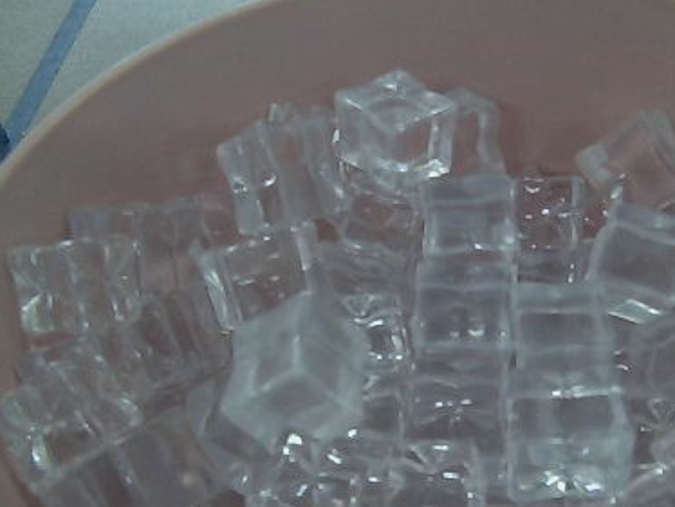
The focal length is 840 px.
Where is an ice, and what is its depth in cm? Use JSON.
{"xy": [645, 253], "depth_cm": 19.7}
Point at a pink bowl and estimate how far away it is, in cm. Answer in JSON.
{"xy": [576, 51], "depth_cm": 22.9}
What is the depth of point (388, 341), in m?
0.19
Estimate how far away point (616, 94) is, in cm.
23.0
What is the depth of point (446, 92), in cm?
23.2
